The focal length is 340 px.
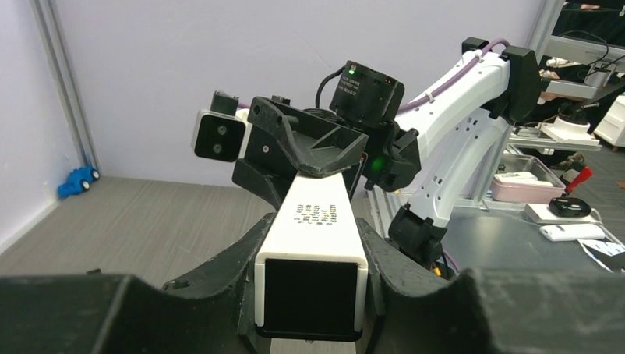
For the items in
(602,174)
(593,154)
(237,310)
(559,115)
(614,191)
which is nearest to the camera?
(237,310)

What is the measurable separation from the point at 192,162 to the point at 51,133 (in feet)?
0.992

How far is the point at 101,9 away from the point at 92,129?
0.283 meters

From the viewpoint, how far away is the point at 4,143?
2.117 ft

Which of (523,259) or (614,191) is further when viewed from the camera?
(614,191)

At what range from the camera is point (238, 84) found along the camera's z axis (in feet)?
2.522

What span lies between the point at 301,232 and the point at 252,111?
0.194m

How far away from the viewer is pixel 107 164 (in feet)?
2.879

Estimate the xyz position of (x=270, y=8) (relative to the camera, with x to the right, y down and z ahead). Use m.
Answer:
(-0.087, -0.344, 0.692)

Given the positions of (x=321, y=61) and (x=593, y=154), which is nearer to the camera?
(x=321, y=61)

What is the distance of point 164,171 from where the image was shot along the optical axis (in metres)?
0.877

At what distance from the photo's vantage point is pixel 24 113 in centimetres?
68.4

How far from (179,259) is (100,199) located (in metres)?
0.294

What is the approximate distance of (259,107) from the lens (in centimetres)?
27.8

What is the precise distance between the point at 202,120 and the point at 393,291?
0.884 ft

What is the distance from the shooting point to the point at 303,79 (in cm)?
75.7

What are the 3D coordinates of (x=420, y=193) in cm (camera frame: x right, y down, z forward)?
(18.0, 2.8, 55.6)

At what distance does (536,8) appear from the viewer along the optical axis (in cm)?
67.3

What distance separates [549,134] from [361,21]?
0.995 metres

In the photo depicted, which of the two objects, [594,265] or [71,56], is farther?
[71,56]

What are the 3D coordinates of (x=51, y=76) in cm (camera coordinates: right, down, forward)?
(-57.2, -21.9, 74.3)

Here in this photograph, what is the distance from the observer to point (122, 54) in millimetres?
745

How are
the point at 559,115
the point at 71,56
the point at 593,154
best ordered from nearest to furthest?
1. the point at 71,56
2. the point at 559,115
3. the point at 593,154
